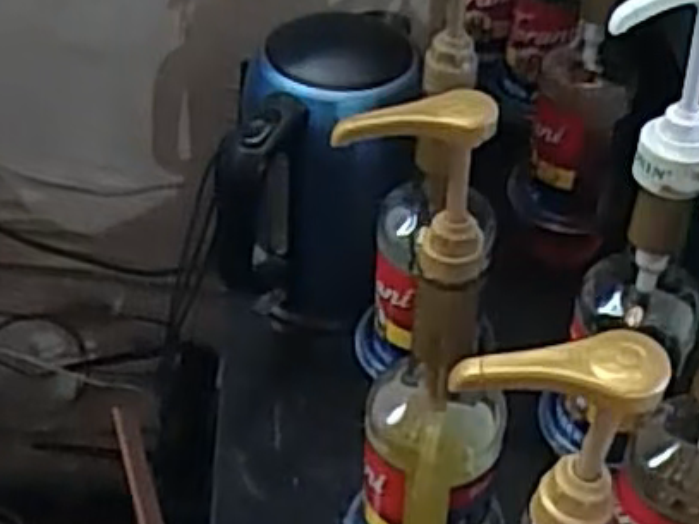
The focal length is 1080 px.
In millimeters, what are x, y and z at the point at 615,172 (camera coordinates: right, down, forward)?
(226, -75, 902)

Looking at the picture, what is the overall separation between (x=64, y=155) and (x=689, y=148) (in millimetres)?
843

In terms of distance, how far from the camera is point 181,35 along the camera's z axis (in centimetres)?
113.7

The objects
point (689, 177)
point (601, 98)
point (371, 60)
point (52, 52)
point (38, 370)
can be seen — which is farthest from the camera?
point (38, 370)

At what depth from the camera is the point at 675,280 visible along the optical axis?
0.65 m

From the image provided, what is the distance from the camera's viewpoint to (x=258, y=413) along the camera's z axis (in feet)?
2.98

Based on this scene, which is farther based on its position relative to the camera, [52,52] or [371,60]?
[52,52]

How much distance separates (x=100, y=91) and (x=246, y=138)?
50.1 centimetres

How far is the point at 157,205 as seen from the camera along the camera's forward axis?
129.9cm

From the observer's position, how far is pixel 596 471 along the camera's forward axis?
0.39 metres

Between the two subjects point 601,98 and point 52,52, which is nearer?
point 601,98

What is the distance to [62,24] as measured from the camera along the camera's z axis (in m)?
1.14

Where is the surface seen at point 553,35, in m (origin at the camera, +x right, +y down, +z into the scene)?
(0.188, -0.207, 0.987)

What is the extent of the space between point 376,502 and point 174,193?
0.74 meters

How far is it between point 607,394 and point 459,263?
174 mm

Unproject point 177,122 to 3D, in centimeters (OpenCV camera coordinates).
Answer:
(-18.7, -15.2, 121.5)

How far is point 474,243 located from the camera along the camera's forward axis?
511 mm

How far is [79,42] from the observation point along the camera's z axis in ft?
3.79

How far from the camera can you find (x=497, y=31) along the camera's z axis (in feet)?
3.52

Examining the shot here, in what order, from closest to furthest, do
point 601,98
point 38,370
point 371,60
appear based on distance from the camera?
1. point 371,60
2. point 601,98
3. point 38,370

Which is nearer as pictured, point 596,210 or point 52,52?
point 596,210

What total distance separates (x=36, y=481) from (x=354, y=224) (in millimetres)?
953

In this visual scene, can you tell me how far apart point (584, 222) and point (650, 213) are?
1.035 feet
